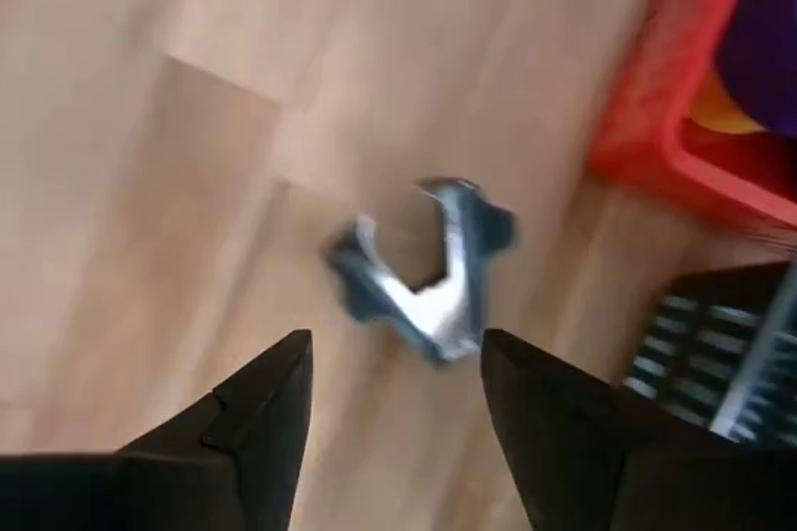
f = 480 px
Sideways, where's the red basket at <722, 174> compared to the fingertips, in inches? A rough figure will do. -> 3 in right
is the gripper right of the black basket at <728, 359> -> No
